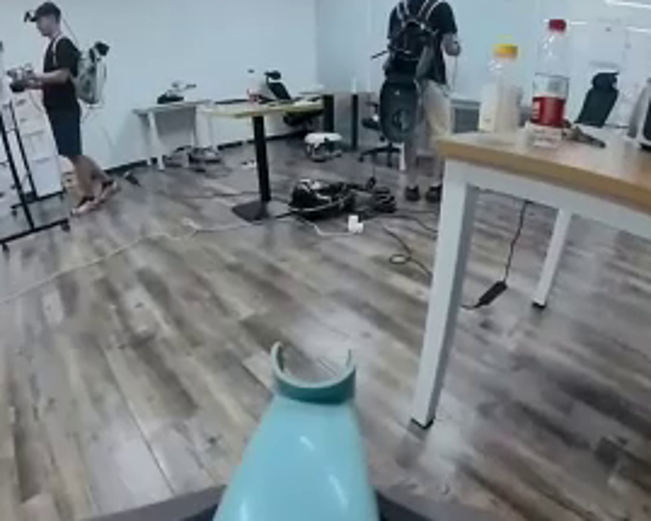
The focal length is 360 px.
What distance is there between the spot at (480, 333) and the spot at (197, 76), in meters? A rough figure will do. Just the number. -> 4.8
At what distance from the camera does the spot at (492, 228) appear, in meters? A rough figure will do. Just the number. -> 2.3
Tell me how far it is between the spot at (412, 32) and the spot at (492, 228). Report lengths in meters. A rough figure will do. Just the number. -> 1.4
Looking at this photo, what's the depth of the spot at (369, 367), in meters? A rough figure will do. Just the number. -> 1.2
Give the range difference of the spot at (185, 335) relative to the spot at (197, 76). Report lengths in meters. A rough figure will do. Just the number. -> -3.2
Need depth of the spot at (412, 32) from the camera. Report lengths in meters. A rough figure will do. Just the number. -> 2.3
